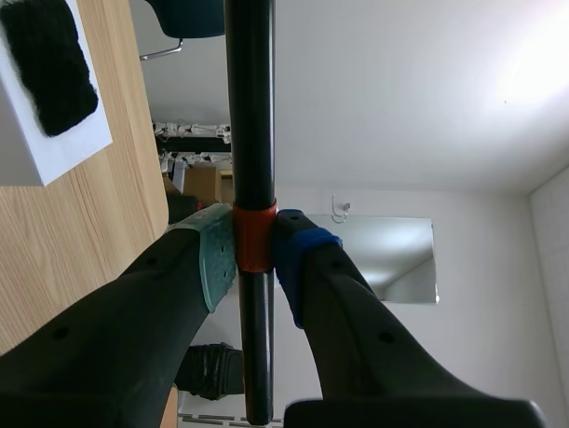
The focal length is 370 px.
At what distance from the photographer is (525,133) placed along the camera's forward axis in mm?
2104

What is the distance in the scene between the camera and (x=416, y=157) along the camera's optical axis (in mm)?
2391

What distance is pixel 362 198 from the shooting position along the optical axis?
280.5 cm

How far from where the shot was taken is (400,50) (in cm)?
163.2

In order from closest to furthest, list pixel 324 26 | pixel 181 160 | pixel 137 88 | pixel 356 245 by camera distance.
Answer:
pixel 137 88
pixel 324 26
pixel 181 160
pixel 356 245

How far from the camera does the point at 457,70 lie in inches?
67.31

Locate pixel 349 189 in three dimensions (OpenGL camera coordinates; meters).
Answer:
(0.505, 0.188, -2.828)

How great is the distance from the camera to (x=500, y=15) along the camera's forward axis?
1442 mm

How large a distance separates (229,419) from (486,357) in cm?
170.6

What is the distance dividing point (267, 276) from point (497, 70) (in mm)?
1997

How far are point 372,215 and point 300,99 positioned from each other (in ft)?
3.827

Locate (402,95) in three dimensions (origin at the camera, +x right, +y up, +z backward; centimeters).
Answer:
(61.9, 61.9, -189.0)

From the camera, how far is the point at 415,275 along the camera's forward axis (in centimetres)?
260.1

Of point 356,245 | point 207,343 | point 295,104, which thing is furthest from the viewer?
point 356,245

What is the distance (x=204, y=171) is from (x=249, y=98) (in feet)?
7.966

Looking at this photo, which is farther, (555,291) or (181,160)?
(555,291)

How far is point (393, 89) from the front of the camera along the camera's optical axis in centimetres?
185.9

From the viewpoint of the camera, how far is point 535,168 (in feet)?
7.976

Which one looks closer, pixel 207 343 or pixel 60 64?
pixel 60 64

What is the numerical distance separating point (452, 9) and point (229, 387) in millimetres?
2218

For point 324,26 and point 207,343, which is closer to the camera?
point 324,26

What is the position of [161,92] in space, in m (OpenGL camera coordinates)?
(-0.646, 0.636, -1.910)

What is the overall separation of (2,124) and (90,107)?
76 millimetres
